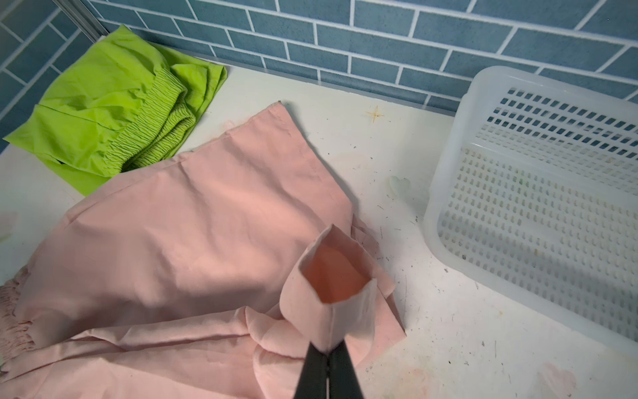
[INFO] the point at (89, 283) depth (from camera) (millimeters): 306
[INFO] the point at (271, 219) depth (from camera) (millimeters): 353
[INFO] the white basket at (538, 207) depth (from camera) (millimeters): 336
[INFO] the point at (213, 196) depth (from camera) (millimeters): 370
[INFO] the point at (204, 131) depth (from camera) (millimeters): 417
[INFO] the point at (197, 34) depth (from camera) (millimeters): 465
